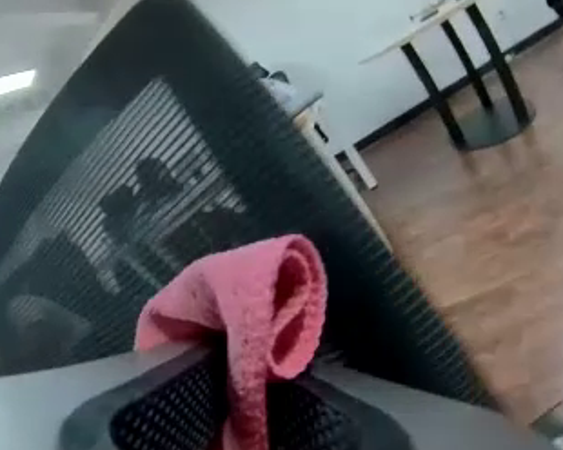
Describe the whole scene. A gripper is holding something soft and pink in front of a large dark mesh panel, which looks like the back of a chair. Behind it is an indoor room with a wood-look floor, pale walls and a table with dark legs. The view is tilted, and a bright light shows at the upper left.
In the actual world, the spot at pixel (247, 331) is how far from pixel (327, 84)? 2.35 m.
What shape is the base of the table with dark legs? Round and flat
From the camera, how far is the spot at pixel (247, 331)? 0.08 m.
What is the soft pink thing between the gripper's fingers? A folded cloth or towel
